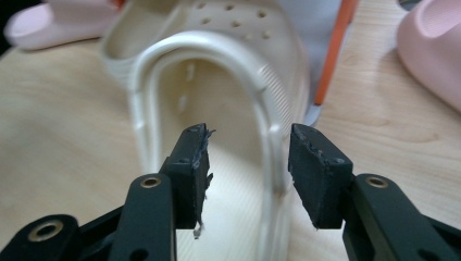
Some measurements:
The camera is 0.190 metres above the table.
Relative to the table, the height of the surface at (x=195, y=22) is 0.065 metres.
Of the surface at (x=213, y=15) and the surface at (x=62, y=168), the surface at (x=213, y=15) is higher.
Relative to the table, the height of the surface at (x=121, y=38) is 0.052 metres.
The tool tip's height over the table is 0.089 metres.
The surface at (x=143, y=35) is 0.042 metres above the table.
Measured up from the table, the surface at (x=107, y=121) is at 0.000 metres.
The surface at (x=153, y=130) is 0.060 metres above the table.
